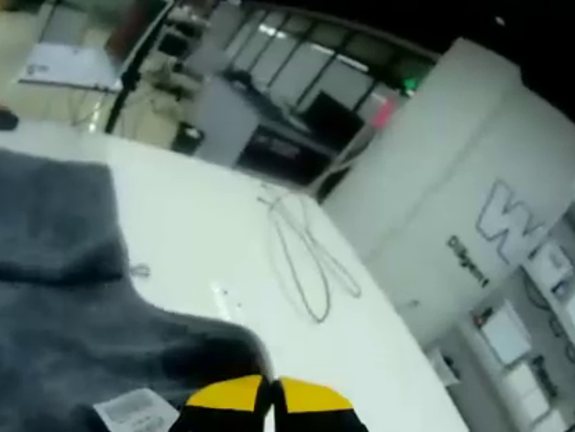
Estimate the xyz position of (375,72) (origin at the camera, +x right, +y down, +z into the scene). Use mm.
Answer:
(1229, -1966, 3570)

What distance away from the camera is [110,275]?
13.65 inches

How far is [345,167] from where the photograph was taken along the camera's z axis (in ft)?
9.128

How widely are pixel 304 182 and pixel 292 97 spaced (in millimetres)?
2293

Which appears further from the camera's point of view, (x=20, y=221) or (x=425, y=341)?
(x=425, y=341)

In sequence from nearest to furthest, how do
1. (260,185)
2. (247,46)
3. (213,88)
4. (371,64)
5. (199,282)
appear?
1. (199,282)
2. (260,185)
3. (213,88)
4. (371,64)
5. (247,46)

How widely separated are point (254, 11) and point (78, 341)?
6750 mm

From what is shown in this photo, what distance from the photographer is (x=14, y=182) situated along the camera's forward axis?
1.108 ft

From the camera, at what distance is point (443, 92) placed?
2266mm

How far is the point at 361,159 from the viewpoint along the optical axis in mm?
2751

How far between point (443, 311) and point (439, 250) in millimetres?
528

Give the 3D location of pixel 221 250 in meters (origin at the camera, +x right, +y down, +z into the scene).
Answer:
(-0.131, 0.069, 0.574)

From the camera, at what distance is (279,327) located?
505mm

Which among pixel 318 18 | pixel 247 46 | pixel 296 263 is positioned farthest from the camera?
pixel 247 46

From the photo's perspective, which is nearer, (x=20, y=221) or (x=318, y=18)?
(x=20, y=221)

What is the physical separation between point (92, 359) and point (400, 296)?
2.620 meters

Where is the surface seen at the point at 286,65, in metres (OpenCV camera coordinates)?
(0.037, -2.653, 4.720)

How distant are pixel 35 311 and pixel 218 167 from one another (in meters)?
0.694

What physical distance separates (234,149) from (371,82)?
2.397m

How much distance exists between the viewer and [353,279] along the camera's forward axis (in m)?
0.855

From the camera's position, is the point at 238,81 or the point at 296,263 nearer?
the point at 296,263

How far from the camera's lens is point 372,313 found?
769mm

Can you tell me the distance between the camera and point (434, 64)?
2.928m
